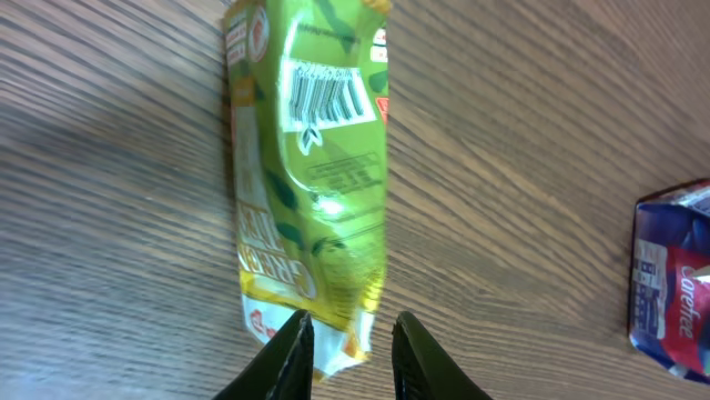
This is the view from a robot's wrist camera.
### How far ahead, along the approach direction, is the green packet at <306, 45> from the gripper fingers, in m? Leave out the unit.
0.032

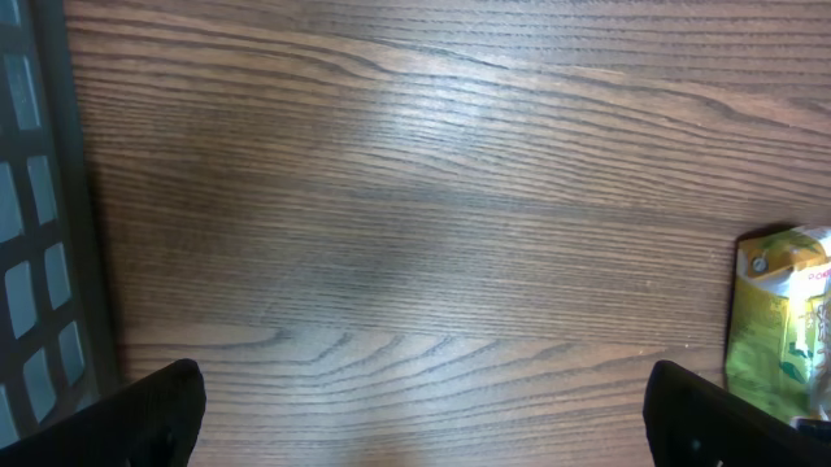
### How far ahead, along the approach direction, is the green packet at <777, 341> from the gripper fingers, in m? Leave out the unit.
0.130

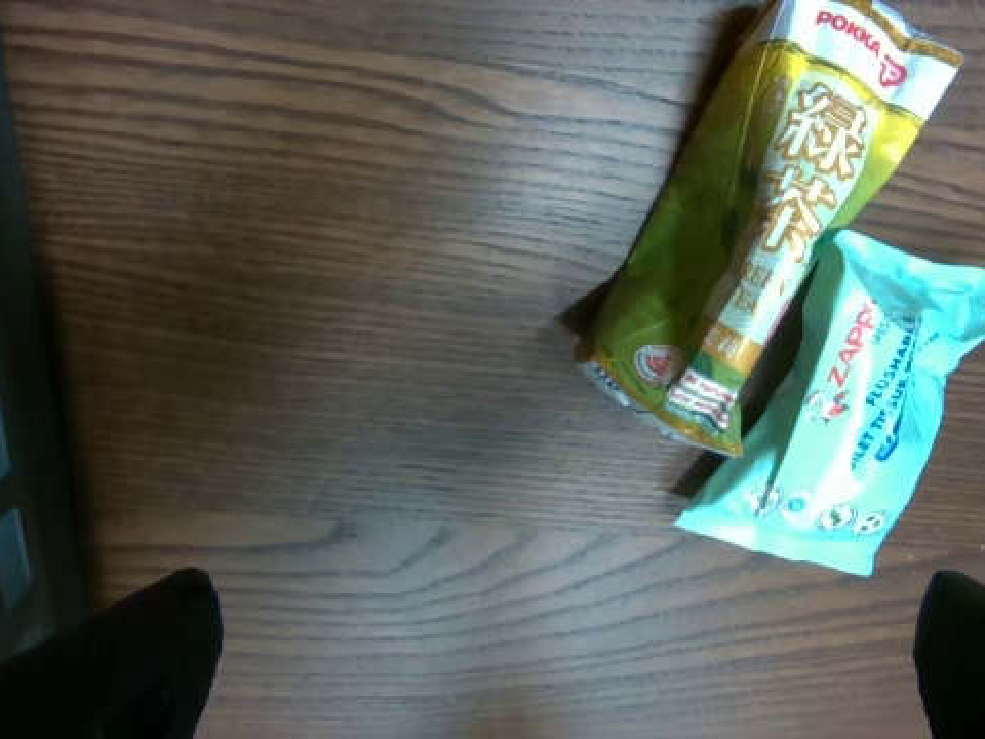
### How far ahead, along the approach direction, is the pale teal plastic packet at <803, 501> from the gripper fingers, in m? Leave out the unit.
0.118

